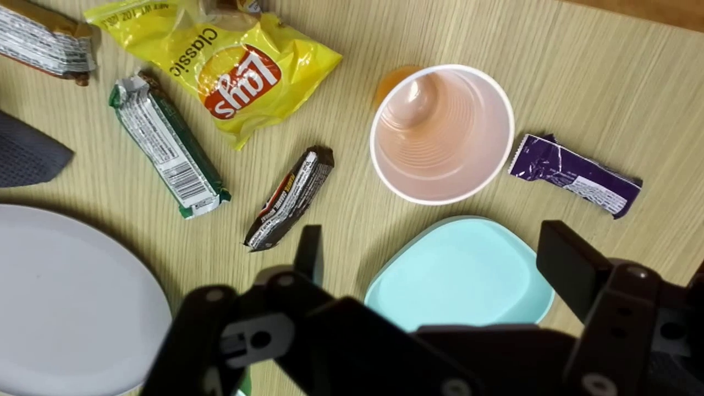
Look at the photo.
Q: Is the dark brown bar at (x=289, y=199) narrow enough for gripper fingers that max out at 2.2 cm? (yes/no)
A: no
Q: Against the dark brown bar at (x=289, y=199), is the orange cup positioned right or left in this shot?
A: right
Q: To get the purple-wrapped bar at (x=577, y=173) over to the orange cup, would it have to go right or left in the image?
A: left
Q: From the viewpoint of the camera, is the purple-wrapped bar at (x=577, y=173) to the right or left of the turquoise dish at (x=456, y=275)?
A: right
Q: Vertical direction only, in the image: which way is the orange cup from the dark brown bar at (x=289, y=199), up or down?
A: up
Q: With the orange cup as the fixed target, is the turquoise dish at (x=456, y=275) moved down or up in the image?
A: up
